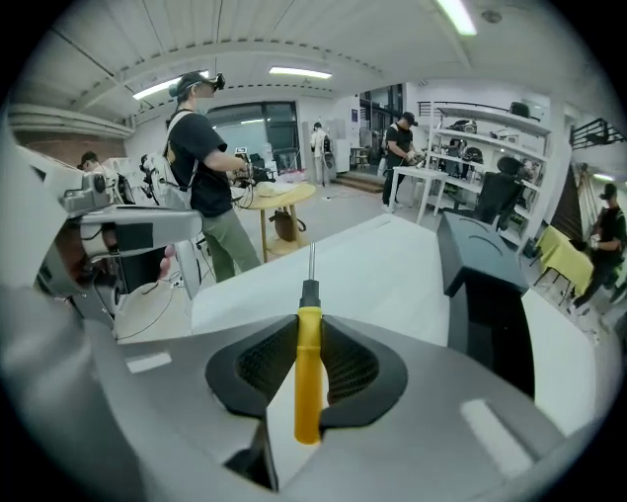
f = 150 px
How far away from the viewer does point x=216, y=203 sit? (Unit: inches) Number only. 26.9
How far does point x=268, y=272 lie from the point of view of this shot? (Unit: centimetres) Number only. 30.5
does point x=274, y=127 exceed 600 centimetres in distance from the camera no
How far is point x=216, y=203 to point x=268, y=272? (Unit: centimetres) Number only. 63.7
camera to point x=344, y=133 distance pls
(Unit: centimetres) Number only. 400.8
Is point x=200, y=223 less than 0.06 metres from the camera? no
